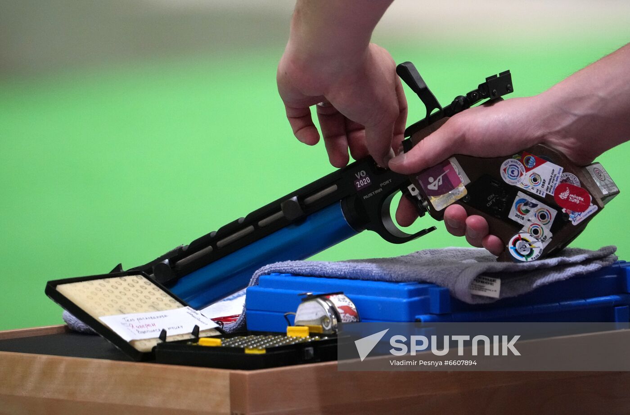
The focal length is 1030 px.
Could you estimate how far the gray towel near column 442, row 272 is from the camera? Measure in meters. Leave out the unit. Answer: 0.66
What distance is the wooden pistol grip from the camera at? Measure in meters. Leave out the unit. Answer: 0.73
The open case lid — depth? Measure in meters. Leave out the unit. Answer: 0.68
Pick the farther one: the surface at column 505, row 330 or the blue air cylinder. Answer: blue air cylinder
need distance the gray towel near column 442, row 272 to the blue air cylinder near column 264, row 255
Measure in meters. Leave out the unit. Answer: 0.21
